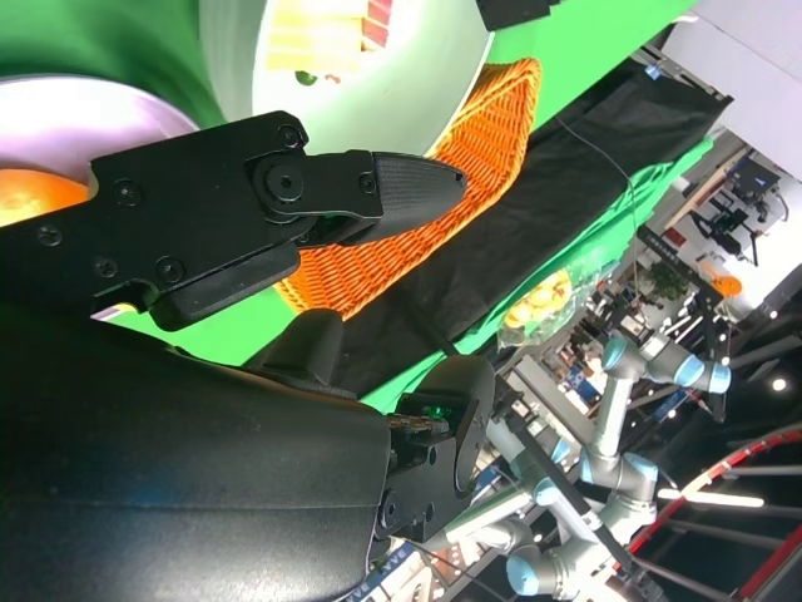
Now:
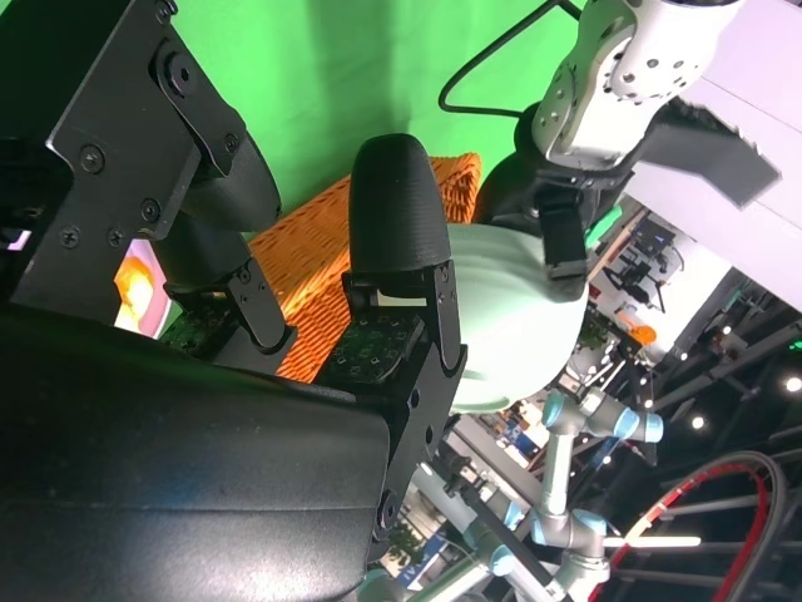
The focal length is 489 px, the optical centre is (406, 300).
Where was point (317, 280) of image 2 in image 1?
hidden
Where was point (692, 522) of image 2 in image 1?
[757, 484]
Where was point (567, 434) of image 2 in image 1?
[626, 378]
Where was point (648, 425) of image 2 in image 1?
[714, 375]
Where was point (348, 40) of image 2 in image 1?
out of view
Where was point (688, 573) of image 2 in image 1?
[746, 533]
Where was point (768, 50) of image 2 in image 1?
out of view
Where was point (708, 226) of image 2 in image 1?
out of view
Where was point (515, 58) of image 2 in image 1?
out of view
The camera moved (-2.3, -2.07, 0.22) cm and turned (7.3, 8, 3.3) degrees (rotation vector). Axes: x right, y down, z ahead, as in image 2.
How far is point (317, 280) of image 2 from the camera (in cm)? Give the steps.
In image 1: hidden, so can't triangulate
Estimated depth ~ 36.1 cm
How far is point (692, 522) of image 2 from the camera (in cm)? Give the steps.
In image 1: (757, 484)
Lens distortion: small
Corrected for the turn = (757, 484) rotated by (-7.3, -8, -3.3) degrees = (688, 521)
Shift in x = 688 - 692 = -4 px, too small to triangulate
Estimated depth ~ 484.1 cm
